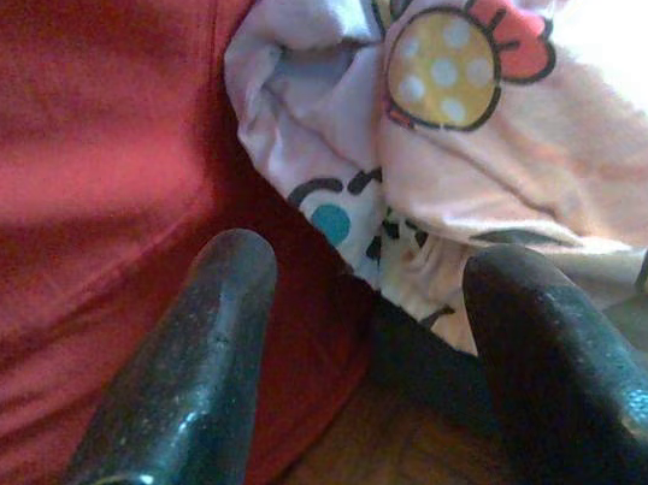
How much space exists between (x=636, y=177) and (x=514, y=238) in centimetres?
6.5

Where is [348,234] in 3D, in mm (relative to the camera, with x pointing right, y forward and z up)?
(14, 290, 5)

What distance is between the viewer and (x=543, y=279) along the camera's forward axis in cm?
7.9

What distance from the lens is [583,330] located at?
6.6cm

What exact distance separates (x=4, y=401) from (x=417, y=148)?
0.820 feet

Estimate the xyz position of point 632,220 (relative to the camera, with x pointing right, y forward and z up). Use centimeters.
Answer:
(15.1, 23.3, 1.1)

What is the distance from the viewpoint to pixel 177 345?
63mm

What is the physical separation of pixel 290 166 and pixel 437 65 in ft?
0.33

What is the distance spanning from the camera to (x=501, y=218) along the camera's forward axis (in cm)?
24.4

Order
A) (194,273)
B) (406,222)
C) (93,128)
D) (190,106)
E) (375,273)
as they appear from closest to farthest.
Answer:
(194,273) → (93,128) → (190,106) → (406,222) → (375,273)

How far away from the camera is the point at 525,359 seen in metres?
0.07

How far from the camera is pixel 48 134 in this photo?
0.603ft

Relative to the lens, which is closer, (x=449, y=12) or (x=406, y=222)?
(x=449, y=12)

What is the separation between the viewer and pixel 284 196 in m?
0.29

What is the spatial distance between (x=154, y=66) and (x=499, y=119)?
0.560 feet

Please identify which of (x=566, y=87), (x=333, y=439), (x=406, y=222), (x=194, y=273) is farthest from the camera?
(x=333, y=439)

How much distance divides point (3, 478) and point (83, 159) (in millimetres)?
211

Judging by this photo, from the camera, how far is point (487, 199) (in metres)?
0.25

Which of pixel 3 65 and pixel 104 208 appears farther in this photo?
pixel 104 208

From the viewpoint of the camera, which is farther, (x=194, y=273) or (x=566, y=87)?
(x=566, y=87)

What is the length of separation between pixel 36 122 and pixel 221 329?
15.3 centimetres

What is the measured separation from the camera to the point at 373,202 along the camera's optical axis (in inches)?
11.23

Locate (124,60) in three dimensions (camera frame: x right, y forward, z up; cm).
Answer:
(-8.4, 20.4, 7.6)
